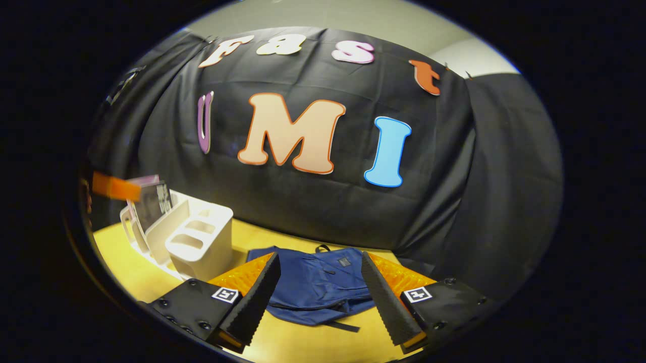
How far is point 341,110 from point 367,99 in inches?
4.94

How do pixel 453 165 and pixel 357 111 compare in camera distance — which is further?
pixel 453 165

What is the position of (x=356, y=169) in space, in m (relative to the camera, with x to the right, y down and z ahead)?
(0.120, -0.071, 0.596)

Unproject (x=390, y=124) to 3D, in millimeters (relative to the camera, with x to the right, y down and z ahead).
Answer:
(267, -279, 568)

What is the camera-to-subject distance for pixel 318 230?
0.654 metres

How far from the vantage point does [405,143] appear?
592 mm

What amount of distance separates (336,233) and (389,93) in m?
0.722

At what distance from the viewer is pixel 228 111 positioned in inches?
20.17

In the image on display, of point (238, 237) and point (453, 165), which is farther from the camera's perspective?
point (453, 165)

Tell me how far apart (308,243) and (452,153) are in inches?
34.23

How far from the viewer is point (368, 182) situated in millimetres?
607

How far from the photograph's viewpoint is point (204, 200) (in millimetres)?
616

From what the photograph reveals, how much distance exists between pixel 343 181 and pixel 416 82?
674mm

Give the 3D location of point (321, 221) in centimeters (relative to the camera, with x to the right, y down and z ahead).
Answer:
(-1.0, 16.6, 64.3)

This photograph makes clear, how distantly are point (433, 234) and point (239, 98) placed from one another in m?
1.162

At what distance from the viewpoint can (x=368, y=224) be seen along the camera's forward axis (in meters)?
0.642

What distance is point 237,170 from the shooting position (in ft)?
1.941

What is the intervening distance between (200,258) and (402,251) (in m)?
0.816

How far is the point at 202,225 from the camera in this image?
330 mm

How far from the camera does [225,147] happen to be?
1.848 feet

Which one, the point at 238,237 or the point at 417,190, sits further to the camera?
the point at 417,190
